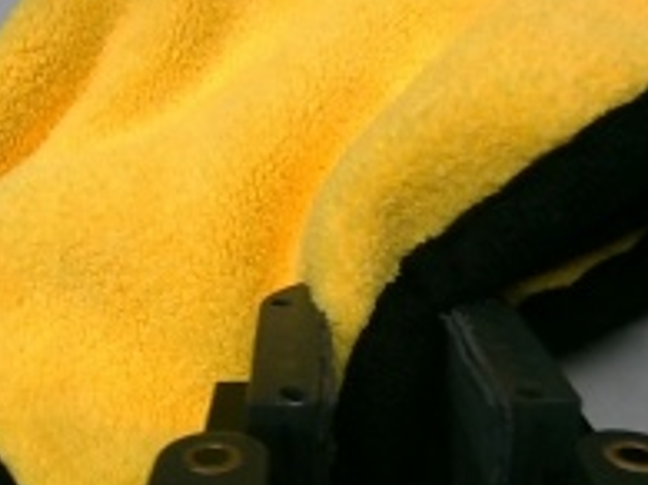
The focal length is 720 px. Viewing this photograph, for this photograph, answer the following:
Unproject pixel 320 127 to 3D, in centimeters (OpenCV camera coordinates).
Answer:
(-0.1, -1.9, 12.4)

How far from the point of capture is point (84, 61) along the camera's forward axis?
0.488 feet

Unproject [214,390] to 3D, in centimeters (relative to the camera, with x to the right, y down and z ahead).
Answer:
(-1.3, 1.8, 8.4)

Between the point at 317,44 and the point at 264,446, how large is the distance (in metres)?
0.074

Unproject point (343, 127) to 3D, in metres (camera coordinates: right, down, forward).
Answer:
(0.003, -0.019, 0.123)

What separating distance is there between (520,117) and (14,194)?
8.5 cm

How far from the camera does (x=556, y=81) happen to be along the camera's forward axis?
8.5 cm

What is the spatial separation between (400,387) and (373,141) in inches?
1.23

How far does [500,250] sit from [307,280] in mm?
25

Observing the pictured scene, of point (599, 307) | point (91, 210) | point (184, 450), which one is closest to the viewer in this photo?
point (184, 450)

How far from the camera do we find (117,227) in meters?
0.108

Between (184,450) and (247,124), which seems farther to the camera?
(247,124)

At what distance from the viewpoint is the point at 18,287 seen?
0.110 meters

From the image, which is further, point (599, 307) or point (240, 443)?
point (599, 307)

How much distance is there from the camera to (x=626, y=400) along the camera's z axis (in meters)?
0.104

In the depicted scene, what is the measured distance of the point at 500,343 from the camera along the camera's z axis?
0.077 meters

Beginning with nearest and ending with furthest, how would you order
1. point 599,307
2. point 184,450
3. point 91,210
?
point 184,450 → point 599,307 → point 91,210

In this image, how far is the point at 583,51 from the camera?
0.086 metres

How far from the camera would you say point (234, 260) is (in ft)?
0.327

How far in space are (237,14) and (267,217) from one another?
64 mm

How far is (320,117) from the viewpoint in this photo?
0.125 meters

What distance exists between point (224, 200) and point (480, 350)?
1.73 inches
